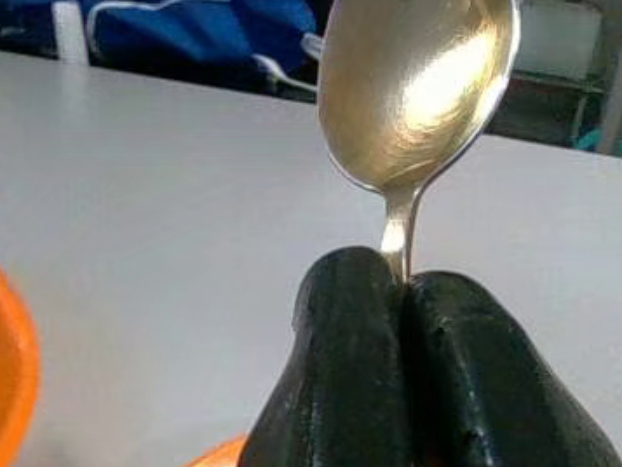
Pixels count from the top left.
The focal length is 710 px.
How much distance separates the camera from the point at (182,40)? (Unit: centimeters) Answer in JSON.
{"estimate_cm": 68.2}
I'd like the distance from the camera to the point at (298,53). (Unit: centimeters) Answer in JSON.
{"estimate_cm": 70.7}
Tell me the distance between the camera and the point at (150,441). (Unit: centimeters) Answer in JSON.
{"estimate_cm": 21.7}
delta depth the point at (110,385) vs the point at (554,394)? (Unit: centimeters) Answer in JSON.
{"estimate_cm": 17.7}
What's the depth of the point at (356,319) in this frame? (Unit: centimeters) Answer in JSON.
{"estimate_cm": 7.6}
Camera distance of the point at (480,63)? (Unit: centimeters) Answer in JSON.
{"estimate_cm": 12.1}
